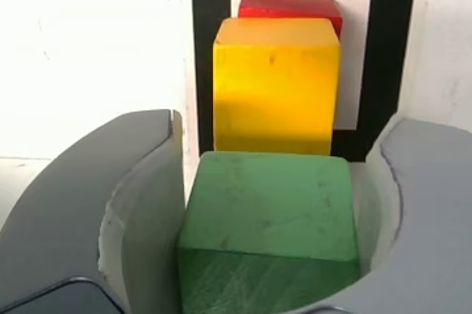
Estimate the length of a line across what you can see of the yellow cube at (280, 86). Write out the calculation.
Real size ≈ 3.9 cm
Endpoints: (213, 86), (335, 86)
Size in the image = 335 - 213 = 122 px
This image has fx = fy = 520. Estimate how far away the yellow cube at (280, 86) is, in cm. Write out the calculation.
Distance = focal length · real size / size in the image = 520 · 3.9 / 122 = 16.6 cm
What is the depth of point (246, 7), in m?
0.20
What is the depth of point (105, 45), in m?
0.26
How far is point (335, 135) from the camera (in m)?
0.26
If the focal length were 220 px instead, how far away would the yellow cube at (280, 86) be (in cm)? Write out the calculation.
Distance = focal length · real size / size in the image = 220 · 3.9 / 122 = 7.0 cm
